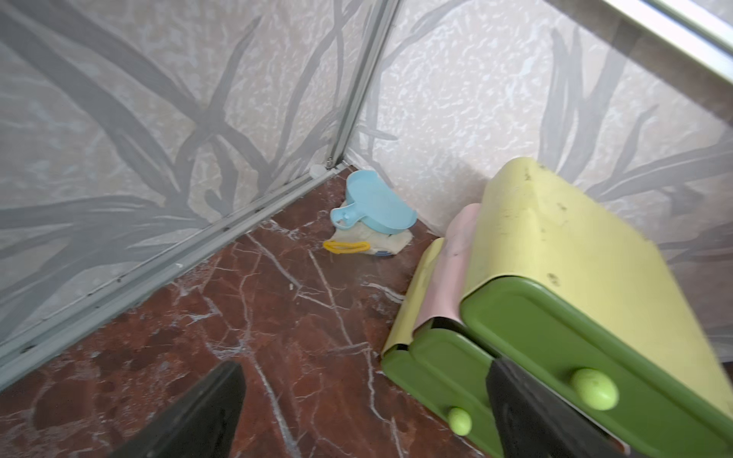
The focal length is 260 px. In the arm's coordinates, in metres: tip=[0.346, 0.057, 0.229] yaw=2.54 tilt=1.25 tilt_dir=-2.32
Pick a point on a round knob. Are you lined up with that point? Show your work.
Round knob: at (591, 384)
Spot straight below the gripper: (271, 439)
Error right in the image ≈ 0.179 m
Error up in the image ≈ 0.017 m
Image right, in the arm's axes = (cos(yaw), sin(yaw)) = (cos(2.54), sin(2.54)) = (-0.824, 0.566)
Image up, in the arm's axes = (-sin(yaw), cos(yaw)) = (-0.566, -0.824)
Move = error right × image right + error up × image up = 0.179 × (-0.824, 0.566) + 0.017 × (-0.566, -0.824) = (-0.157, 0.087) m
Target = tip + move = (0.346, 0.057) + (-0.157, 0.087) = (0.189, 0.144) m
Distance to move = √((-0.157)² + 0.087²) = 0.179 m
Lined up (within 0.02 m)? 0.179 ≥ 0.02, so no
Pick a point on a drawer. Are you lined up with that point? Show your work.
Drawer: at (517, 318)
Spot straight below the gripper: (271, 439)
Error right in the image ≈ 0.131 m
Error up in the image ≈ 0.053 m
Image right, in the arm's axes = (cos(yaw), sin(yaw)) = (cos(2.54), sin(2.54)) = (-0.824, 0.566)
Image up, in the arm's axes = (-sin(yaw), cos(yaw)) = (-0.566, -0.824)
Move = error right × image right + error up × image up = 0.131 × (-0.824, 0.566) + 0.053 × (-0.566, -0.824) = (-0.138, 0.030) m
Target = tip + move = (0.346, 0.057) + (-0.138, 0.030) = (0.208, 0.087) m
Distance to move = √((-0.138)² + 0.030²) = 0.141 m
Lined up (within 0.02 m)? 0.141 ≥ 0.02, so no
